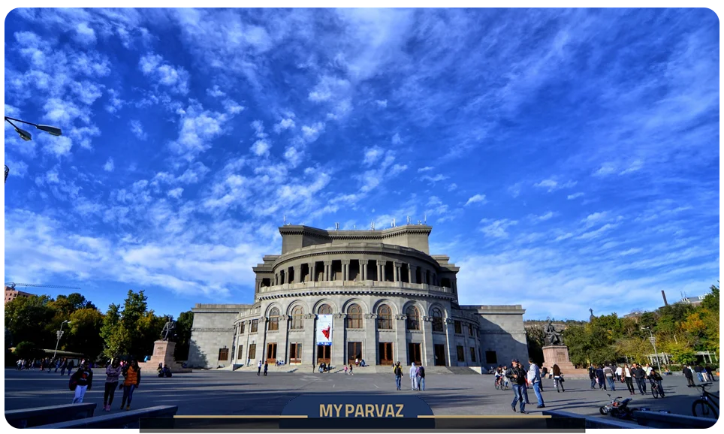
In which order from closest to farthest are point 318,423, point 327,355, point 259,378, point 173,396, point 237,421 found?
point 318,423, point 237,421, point 173,396, point 259,378, point 327,355

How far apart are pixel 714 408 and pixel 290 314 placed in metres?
36.4

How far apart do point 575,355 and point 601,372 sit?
36476 millimetres

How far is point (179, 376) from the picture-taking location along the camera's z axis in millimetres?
31703

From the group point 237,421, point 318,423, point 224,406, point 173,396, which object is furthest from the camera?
point 173,396

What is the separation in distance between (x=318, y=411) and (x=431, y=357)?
123 ft

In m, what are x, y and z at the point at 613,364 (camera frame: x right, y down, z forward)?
(35.69, 20.90, 54.09)

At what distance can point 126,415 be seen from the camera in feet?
27.1

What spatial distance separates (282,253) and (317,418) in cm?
5463

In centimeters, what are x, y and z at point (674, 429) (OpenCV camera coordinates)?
(739, 503, 902)

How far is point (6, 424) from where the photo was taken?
6.99m

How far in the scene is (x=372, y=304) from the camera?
1624 inches

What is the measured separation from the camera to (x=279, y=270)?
2072 inches

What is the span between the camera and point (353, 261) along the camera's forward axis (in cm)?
4838

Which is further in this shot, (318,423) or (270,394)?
(270,394)

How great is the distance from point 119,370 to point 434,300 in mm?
34775

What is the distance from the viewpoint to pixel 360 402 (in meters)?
5.53

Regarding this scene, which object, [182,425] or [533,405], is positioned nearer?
[182,425]

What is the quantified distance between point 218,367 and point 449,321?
30462 mm

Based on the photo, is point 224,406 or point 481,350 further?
point 481,350

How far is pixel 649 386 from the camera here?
24.0 metres

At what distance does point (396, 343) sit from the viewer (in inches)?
1571

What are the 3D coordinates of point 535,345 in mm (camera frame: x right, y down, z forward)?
(29348, 21709, 64750)
